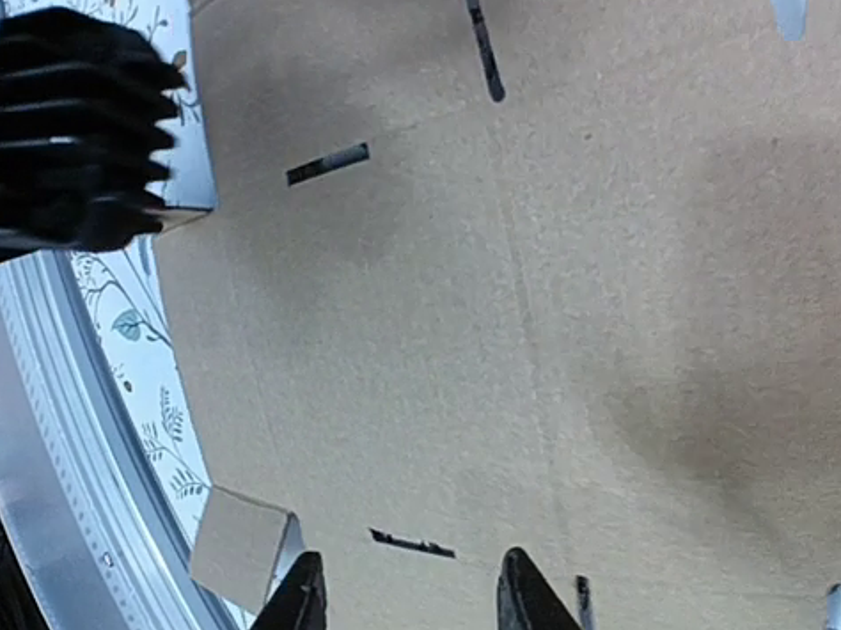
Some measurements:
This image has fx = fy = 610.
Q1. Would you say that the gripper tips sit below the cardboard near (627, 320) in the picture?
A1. yes

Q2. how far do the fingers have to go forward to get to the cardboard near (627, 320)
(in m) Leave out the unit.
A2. 0.039

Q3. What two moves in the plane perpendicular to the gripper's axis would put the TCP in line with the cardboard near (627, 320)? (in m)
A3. right: 0.044 and up: 0.028

